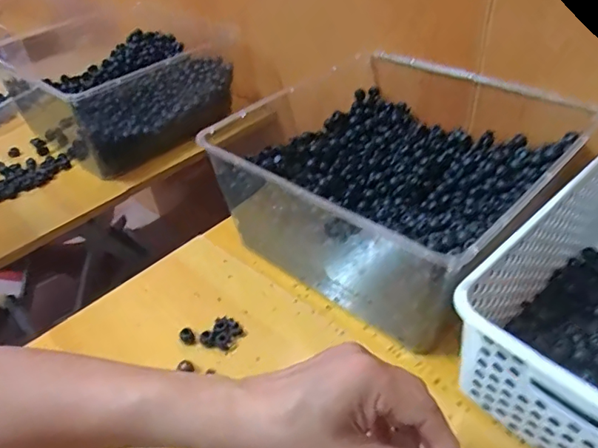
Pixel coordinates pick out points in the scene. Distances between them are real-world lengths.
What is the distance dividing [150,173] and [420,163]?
1.249 feet

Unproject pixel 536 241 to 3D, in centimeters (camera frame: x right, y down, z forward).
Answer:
(21.8, 1.6, 48.2)

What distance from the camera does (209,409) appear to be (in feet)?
0.94

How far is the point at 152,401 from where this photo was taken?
0.949 feet

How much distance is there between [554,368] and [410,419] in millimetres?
111

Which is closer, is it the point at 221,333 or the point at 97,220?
the point at 221,333

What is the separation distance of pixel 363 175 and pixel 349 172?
1.7 centimetres

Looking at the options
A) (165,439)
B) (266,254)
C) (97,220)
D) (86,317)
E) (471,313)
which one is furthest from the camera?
(97,220)

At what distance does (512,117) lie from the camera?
585mm

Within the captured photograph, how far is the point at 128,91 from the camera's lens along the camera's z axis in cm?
84.0

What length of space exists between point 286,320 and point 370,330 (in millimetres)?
84

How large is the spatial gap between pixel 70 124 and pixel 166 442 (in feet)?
2.34

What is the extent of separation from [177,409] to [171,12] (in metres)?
1.06

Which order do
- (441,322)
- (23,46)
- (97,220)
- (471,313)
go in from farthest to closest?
(23,46) > (97,220) > (441,322) > (471,313)

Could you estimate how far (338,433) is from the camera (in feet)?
0.93

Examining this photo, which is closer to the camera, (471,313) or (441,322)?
(471,313)

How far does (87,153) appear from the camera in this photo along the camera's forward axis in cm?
75.3

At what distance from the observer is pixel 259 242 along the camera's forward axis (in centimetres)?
56.3

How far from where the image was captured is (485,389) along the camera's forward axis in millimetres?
401

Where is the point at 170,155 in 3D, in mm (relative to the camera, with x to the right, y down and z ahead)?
(-198, -106, 772)

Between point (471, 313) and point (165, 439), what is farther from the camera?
point (471, 313)

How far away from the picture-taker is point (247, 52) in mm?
869

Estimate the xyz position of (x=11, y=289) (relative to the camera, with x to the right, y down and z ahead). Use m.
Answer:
(-0.653, 0.149, 1.117)
